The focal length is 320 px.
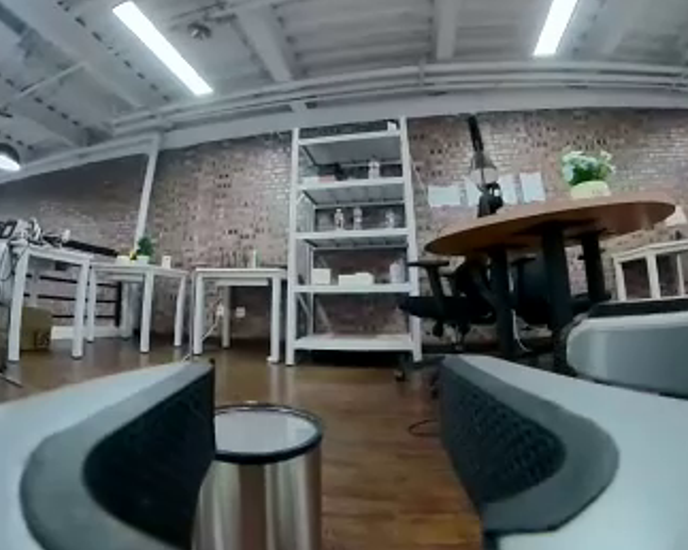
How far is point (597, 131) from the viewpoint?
2723 mm

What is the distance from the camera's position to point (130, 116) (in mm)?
3078

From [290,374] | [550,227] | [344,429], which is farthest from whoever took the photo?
[290,374]

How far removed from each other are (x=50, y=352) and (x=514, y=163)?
4.306 metres

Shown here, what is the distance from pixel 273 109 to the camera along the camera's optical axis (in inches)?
132.76

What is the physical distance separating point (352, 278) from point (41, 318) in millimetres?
2473

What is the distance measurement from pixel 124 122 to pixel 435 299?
4237 millimetres

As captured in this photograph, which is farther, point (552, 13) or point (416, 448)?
point (552, 13)

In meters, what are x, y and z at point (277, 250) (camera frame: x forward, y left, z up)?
(3.231, 0.672, 0.240)

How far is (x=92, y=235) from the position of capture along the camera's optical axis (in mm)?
3681

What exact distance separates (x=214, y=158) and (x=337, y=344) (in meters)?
2.595

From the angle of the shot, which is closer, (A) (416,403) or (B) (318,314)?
(A) (416,403)

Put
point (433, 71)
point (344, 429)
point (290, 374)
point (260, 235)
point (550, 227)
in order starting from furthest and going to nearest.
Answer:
point (260, 235) > point (433, 71) > point (290, 374) > point (344, 429) > point (550, 227)

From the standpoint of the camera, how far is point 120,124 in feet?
10.977

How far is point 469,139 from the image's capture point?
296.4 centimetres

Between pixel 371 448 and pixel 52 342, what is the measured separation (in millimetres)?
2803

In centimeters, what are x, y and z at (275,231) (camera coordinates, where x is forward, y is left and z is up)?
(325.1, 70.6, 44.1)

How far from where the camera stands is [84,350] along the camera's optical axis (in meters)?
2.145

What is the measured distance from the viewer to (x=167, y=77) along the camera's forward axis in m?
2.967

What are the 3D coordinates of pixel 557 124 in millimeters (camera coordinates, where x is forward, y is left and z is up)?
(2811, -2299, 1497)

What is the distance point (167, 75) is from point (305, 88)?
5.572 feet

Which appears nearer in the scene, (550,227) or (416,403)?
(550,227)

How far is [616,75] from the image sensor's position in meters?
2.313
